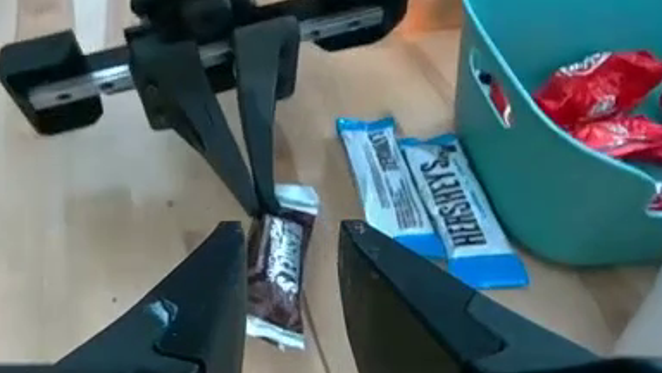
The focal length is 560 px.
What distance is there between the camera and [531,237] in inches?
10.18

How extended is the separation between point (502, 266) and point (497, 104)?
70 millimetres

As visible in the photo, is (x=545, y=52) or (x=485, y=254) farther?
(x=545, y=52)

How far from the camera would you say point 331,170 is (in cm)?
29.6

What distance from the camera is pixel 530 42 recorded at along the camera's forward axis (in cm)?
32.0

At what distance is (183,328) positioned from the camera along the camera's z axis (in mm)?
64

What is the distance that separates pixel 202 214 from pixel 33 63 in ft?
0.34

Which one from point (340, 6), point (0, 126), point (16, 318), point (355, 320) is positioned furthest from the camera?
point (0, 126)

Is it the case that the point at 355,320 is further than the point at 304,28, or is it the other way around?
the point at 304,28

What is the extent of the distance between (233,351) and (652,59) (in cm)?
32.1

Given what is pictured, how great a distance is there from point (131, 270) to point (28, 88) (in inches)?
3.62

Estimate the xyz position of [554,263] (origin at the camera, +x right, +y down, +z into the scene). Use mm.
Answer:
(97, 34, 267)

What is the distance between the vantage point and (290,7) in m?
0.25

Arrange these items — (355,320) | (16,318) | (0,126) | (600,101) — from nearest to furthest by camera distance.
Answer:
(355,320) → (16,318) → (0,126) → (600,101)

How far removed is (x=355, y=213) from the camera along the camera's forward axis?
27.8cm

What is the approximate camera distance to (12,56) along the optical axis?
216 mm

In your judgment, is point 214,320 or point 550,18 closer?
point 214,320

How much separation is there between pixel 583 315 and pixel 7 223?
0.26 meters

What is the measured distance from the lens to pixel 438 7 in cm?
37.1

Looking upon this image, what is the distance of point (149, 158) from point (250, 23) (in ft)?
0.31

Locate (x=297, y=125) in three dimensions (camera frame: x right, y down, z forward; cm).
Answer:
(-2.0, -3.5, 31.7)

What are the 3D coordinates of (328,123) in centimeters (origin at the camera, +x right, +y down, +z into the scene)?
(-0.2, -3.6, 32.0)

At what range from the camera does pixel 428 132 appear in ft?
1.05
